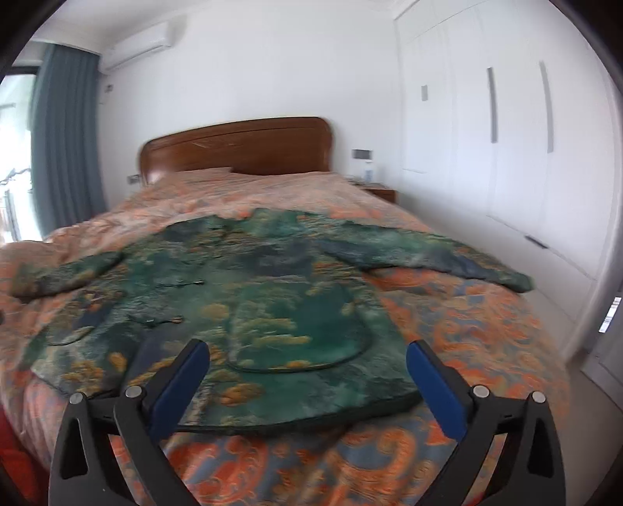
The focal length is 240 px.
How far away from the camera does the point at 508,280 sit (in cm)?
29.7

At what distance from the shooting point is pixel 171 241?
1.638ft

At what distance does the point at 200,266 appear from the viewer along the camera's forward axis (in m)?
0.377

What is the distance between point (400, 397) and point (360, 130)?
2.417m

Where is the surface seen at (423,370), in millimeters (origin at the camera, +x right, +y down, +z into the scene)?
(53, 45, 91)

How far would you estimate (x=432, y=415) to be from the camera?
14.7cm

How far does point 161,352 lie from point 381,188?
208.7 cm

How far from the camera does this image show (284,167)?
1.973 m

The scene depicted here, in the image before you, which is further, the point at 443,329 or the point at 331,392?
the point at 443,329

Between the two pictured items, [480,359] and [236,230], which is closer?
[480,359]

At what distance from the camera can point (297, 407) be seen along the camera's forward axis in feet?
0.497

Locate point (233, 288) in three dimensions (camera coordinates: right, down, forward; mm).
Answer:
(-95, 25, 308)

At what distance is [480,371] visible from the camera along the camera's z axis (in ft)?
0.568

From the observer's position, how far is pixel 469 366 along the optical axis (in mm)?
183

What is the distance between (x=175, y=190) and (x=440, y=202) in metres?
2.005

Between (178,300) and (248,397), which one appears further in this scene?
(178,300)

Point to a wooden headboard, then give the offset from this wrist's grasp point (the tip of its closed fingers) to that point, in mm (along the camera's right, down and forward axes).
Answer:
[238, 152], offset (-581, -1050, 1725)

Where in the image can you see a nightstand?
(380,192)

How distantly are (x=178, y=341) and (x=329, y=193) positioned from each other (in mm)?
866
